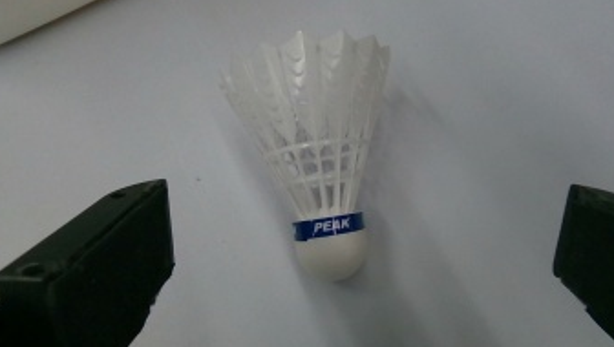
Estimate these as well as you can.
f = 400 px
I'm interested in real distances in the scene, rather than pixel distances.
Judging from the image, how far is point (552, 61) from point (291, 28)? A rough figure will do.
5 in
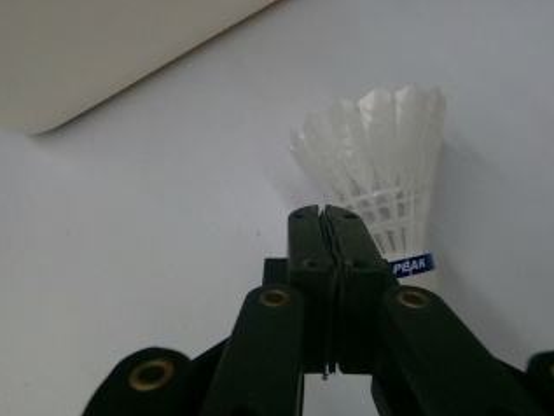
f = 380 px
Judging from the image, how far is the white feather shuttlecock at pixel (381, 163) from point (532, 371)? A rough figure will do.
3 in
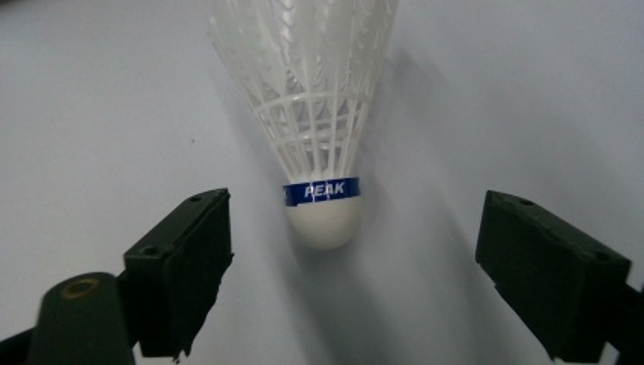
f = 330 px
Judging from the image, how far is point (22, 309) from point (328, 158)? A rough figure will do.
5 in
